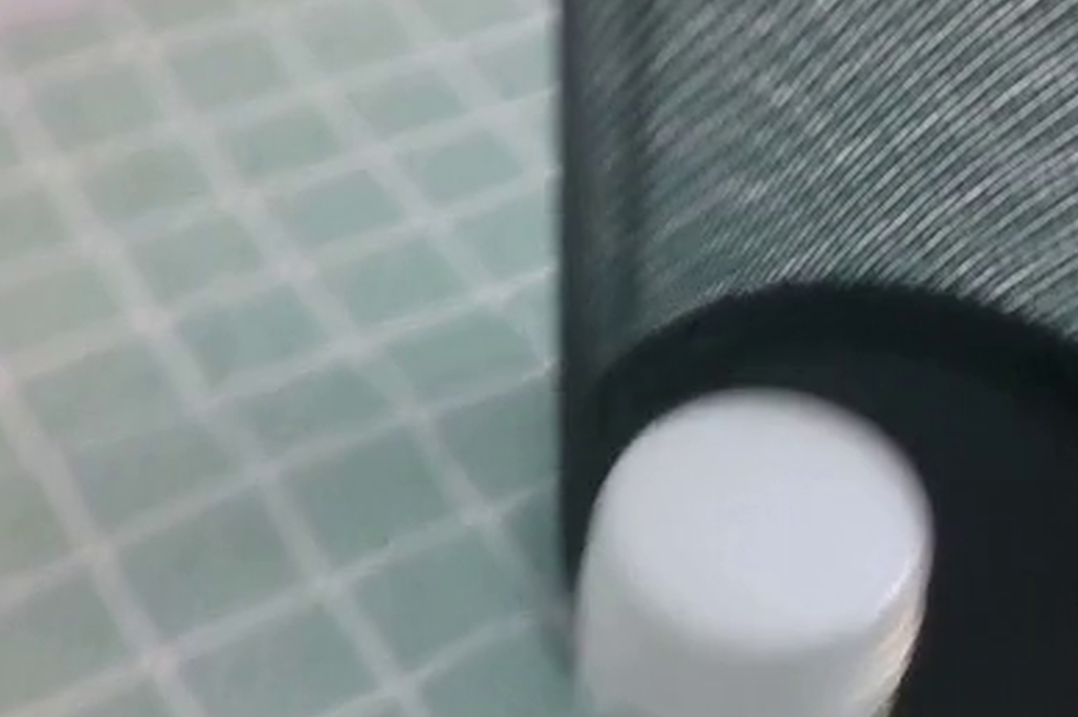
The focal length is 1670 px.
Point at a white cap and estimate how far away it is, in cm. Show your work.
Location: (757, 554)
Opposite edges: (592, 518), (919, 627)
Span in the image = sqrt((919 - 592)^2 + (627 - 518)^2) = 345 px
Real span ≈ 4.1 cm
Distance from the camera = focal length * real span / span in the image = 1670 * 4.1 / 345 = 19.8 cm
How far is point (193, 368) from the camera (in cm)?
49.5
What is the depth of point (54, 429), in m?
0.48
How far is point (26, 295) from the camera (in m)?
0.51
